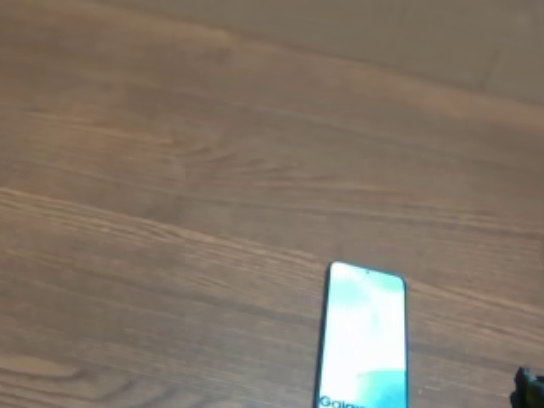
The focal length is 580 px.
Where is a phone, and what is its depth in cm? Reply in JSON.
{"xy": [361, 373], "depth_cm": 47.5}
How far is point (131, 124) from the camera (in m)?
0.644
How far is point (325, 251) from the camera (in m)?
0.567
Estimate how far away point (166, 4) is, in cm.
80.3
